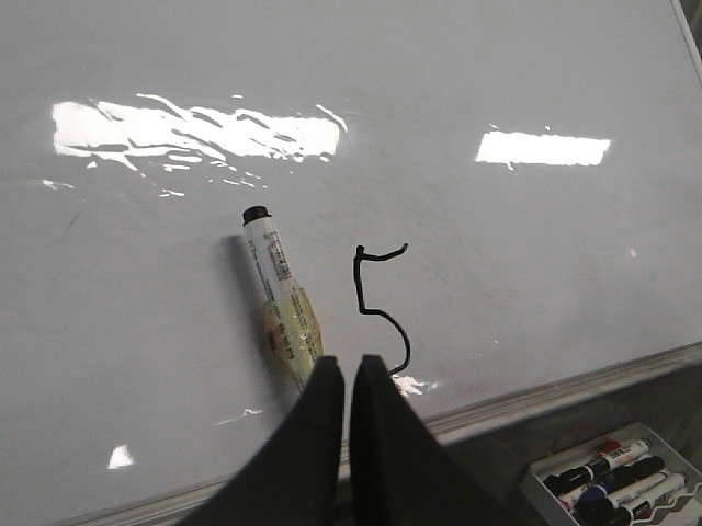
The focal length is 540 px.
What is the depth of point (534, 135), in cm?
43.9
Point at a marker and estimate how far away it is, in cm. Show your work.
Location: (281, 297)
Edge pixels: (261, 303), (303, 288)
Size in pixels = √((303 - 261)² + (303 - 288)²) = 45 px
Physical size ≈ 2.3 cm
Distance = focal length × physical size / size in pixels = 540 × 2.3 / 45 = 27.6 cm
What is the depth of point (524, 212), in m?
0.412
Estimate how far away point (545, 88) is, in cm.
46.1
